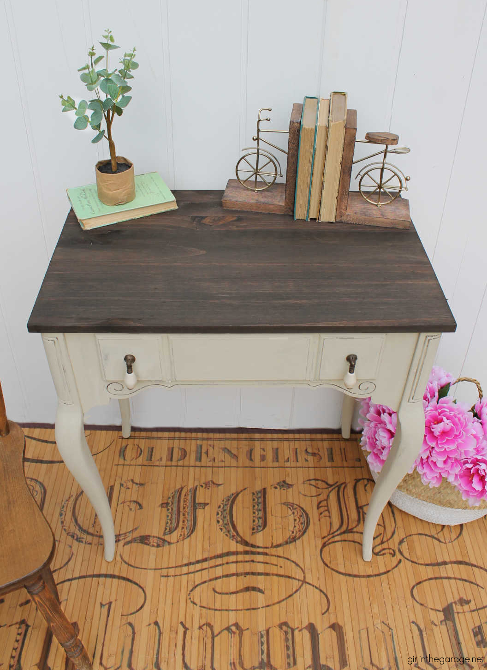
Q: i need the depth for the antique hardcover book at x=334, y=155
A rough figure will do. Reply in plain English.
A: 1.5m.
Q: The wooden bookend at x=274, y=192 — how long is it? A rough figure will do. Reply in plain English.
A: 0.2m.
Q: Tell me which is bigger: the brass bicycle bookend at x=266, y=170 or the green vintage book at x=133, y=210. Reply in plain English.
A: Larger one: the brass bicycle bookend.
